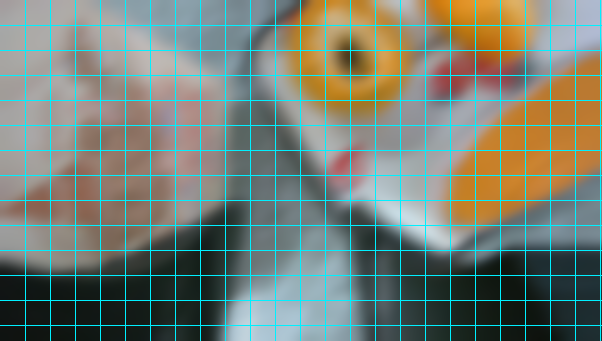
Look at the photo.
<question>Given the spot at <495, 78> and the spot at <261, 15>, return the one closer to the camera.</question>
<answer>the spot at <495, 78></answer>
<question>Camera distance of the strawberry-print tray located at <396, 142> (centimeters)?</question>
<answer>27.8cm</answer>
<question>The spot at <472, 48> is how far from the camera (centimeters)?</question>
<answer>24.7cm</answer>
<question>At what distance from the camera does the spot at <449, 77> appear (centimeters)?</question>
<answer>27.8cm</answer>
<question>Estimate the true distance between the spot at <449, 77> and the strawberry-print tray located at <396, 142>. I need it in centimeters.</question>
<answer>7.6cm</answer>
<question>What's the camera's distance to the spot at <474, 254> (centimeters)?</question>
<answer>26.1cm</answer>
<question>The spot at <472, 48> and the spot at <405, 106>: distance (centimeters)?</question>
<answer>6.9cm</answer>
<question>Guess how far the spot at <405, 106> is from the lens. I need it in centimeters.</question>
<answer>28.1cm</answer>
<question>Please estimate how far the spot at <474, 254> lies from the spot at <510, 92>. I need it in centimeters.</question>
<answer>14.5cm</answer>
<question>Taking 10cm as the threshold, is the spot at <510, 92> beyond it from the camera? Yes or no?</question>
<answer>yes</answer>
